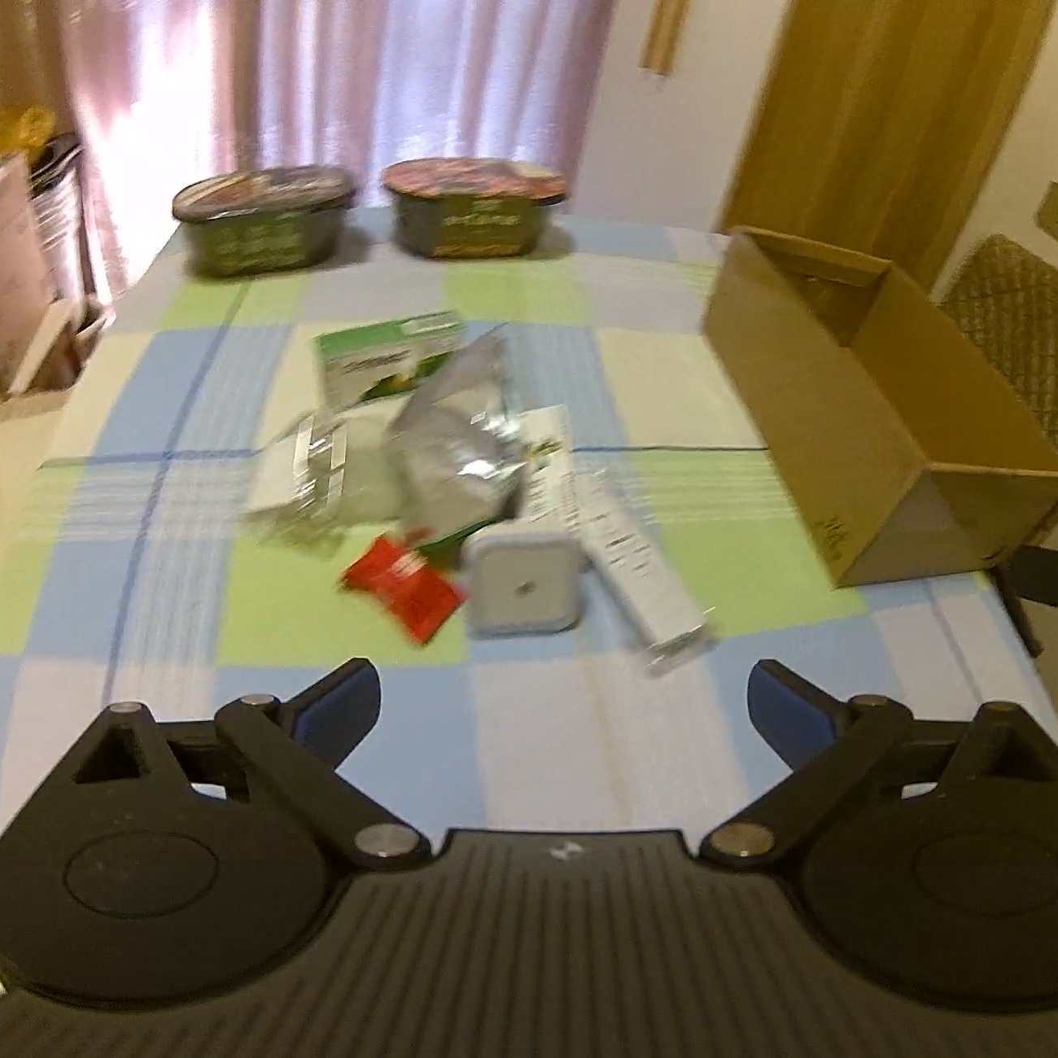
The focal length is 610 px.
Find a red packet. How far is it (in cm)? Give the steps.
Position in the image: (404, 587)
Opposite edges: (385, 610), (424, 560)
Apparent span = sqrt((424 - 385)^2 + (610 - 560)^2) = 63 px
Physical span: about 3.8 cm
Distance = focal length * physical span / apparent span = 610 * 3.8 / 63 = 36.8 cm
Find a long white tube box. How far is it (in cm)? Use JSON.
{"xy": [644, 561], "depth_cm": 38.6}
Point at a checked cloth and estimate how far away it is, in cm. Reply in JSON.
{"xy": [579, 757], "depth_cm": 31.2}
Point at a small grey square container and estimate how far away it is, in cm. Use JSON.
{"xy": [521, 585], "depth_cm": 33.4}
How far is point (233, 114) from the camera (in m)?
1.080
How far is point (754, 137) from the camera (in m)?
0.712
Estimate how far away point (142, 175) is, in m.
1.101
